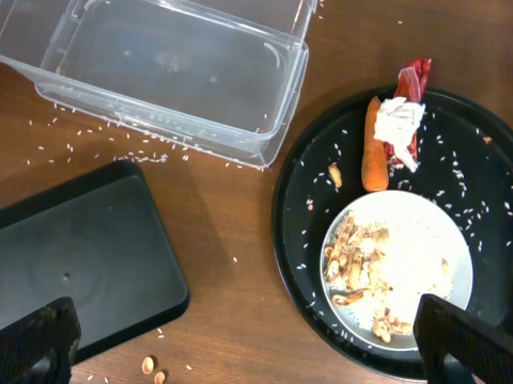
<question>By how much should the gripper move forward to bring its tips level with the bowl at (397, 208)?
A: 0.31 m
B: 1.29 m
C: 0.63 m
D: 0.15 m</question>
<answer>A: 0.31 m</answer>
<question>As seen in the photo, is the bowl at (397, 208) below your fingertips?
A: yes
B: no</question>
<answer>B: no</answer>
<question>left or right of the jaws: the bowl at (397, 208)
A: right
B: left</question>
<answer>A: right</answer>
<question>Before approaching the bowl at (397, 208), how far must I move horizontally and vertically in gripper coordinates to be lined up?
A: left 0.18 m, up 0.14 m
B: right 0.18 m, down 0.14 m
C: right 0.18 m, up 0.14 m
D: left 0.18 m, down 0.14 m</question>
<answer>B: right 0.18 m, down 0.14 m</answer>
